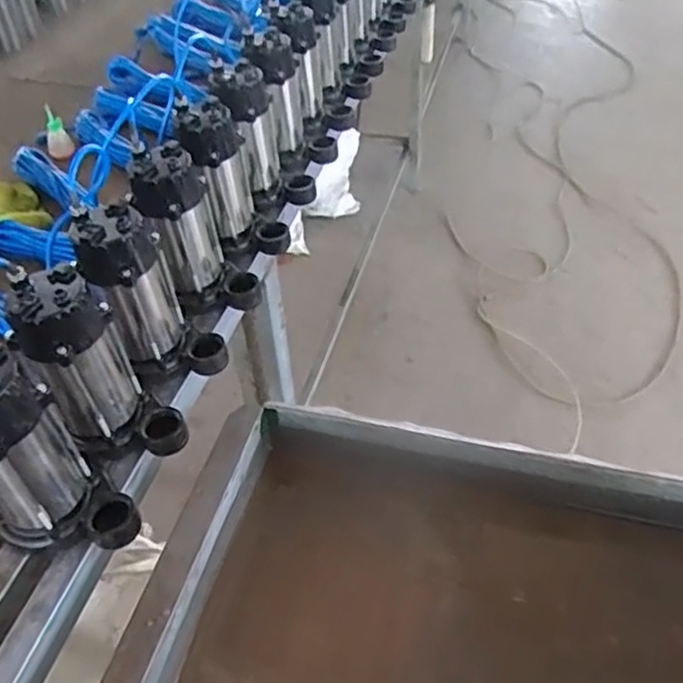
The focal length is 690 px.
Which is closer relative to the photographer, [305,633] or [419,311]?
[305,633]

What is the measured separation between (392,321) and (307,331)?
13.53 inches

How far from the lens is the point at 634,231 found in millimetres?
2560

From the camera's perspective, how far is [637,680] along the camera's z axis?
2.748 feet

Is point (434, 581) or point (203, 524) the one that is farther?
point (434, 581)

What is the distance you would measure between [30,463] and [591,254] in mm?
2169

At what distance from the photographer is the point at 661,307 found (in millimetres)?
2254

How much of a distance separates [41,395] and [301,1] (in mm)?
1036

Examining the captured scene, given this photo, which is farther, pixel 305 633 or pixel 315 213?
pixel 315 213

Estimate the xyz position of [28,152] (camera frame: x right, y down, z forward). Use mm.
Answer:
(-603, -363, 1324)

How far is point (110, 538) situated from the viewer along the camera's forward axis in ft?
2.489

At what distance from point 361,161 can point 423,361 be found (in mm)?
1006

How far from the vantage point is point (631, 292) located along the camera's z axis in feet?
7.582

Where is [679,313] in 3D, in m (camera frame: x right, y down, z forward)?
(1.100, -0.092, 2.234)

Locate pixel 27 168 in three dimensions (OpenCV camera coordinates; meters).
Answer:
(-0.599, -0.330, 1.310)

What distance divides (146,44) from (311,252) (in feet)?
3.019

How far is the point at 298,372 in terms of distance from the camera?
1.833m

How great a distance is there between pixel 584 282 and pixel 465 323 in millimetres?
482

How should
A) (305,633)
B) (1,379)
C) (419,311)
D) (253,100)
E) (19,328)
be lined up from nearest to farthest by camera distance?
1. (1,379)
2. (19,328)
3. (305,633)
4. (253,100)
5. (419,311)

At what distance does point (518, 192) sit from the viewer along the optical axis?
2750 millimetres

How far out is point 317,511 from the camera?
3.355 ft

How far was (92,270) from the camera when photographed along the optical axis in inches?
32.43

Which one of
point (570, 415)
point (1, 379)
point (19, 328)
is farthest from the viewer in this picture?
point (570, 415)
